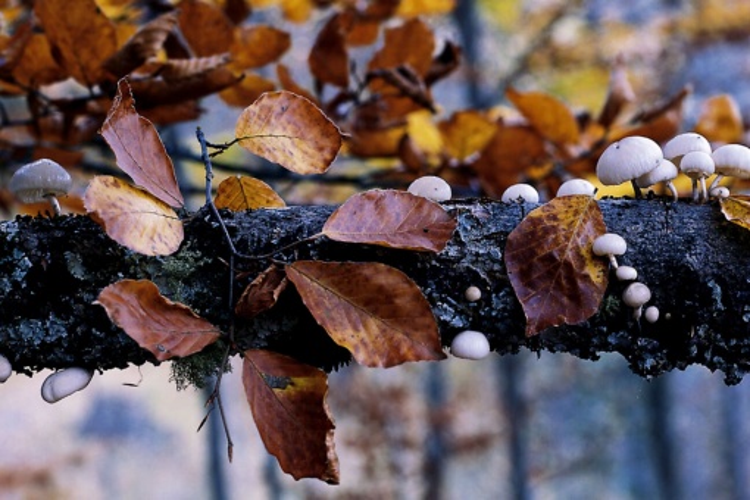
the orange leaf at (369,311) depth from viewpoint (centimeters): 39
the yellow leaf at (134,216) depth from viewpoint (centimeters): 38
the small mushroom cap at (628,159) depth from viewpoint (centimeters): 45
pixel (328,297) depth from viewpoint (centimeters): 39
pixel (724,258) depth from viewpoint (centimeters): 42
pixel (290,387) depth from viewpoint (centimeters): 39
